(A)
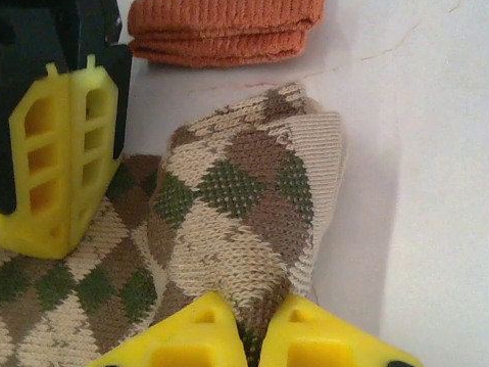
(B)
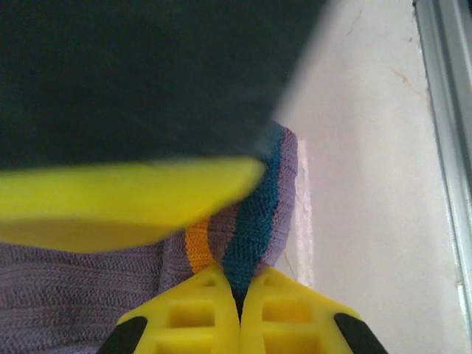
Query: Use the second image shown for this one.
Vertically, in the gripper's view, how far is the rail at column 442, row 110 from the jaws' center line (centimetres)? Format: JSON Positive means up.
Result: {"up_cm": 3.6}
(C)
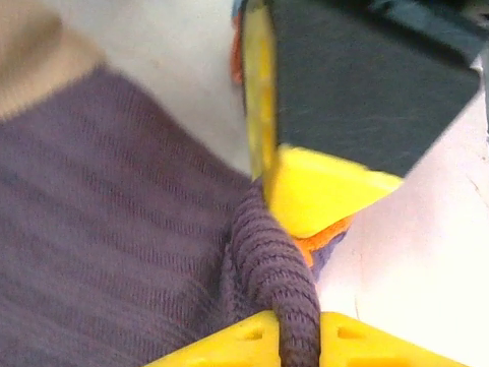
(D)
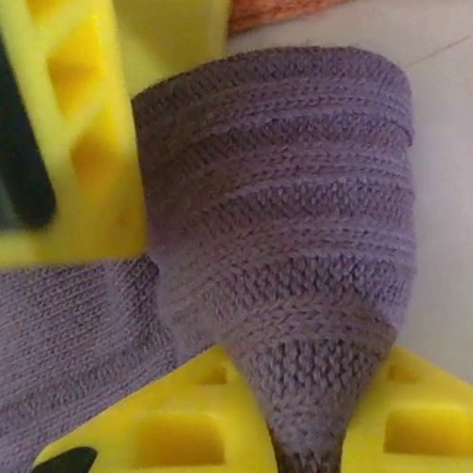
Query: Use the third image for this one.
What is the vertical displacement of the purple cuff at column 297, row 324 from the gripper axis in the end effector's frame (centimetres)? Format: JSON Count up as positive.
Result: {"up_cm": 1.0}
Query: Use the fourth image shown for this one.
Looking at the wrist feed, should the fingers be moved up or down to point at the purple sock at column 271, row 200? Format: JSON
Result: {"answer": "up"}
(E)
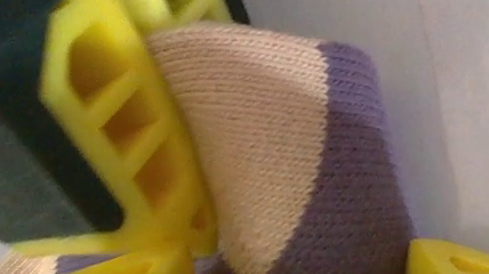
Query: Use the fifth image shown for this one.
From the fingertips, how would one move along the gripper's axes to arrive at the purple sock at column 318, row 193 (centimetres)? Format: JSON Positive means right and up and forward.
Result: {"right_cm": 0.3, "up_cm": 1.6, "forward_cm": 0.1}
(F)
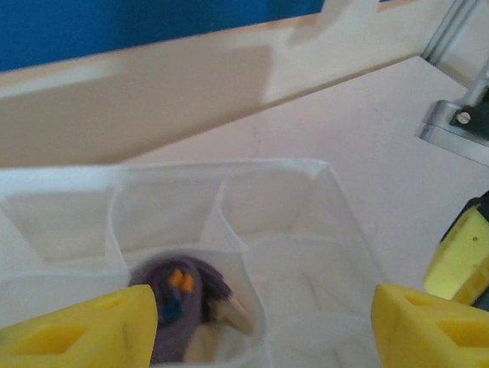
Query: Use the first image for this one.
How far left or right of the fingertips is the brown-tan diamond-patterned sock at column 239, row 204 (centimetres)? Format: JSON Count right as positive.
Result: {"right_cm": -0.4}
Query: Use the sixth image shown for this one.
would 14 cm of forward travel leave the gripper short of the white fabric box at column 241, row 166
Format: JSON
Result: {"answer": true}
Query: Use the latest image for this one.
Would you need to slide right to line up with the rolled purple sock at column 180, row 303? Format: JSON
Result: {"answer": false}
